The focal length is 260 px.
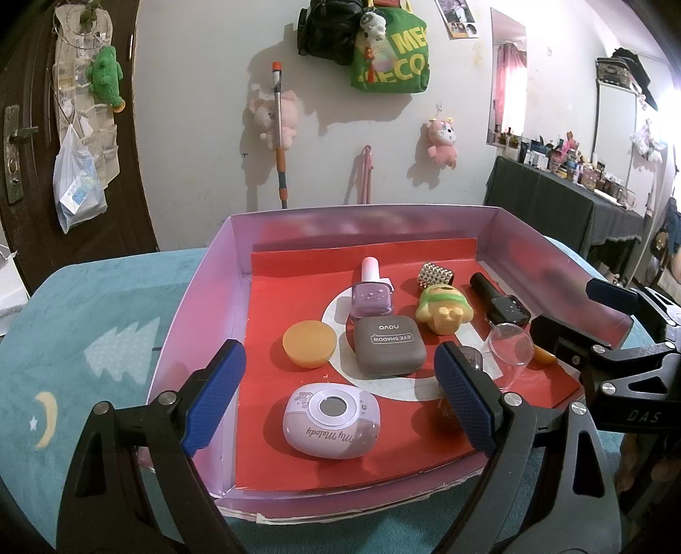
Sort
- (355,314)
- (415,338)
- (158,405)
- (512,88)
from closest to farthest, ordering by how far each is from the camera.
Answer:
(158,405) → (415,338) → (355,314) → (512,88)

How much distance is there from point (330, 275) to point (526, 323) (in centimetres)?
19.4

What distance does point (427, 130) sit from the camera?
1071 millimetres

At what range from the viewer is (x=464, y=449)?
0.383 ft

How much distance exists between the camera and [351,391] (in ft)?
0.439

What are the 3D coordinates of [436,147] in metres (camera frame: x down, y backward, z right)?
(-0.568, -1.048, 0.449)

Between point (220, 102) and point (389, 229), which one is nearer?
point (389, 229)

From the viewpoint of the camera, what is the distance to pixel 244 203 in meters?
1.126

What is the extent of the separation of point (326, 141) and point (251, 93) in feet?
1.280

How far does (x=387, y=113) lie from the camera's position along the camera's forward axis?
1.002 metres

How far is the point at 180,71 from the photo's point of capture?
71.1 cm

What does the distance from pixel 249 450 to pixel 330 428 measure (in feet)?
0.178

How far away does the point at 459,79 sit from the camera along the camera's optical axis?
3.054 feet

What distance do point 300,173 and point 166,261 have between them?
2.985 ft

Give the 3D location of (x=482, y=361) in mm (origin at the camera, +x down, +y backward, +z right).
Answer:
(60, -149, 96)

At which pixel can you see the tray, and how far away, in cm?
(200, 307), 14.8 cm

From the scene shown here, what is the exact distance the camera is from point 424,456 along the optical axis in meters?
0.117

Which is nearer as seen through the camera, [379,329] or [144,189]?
[379,329]
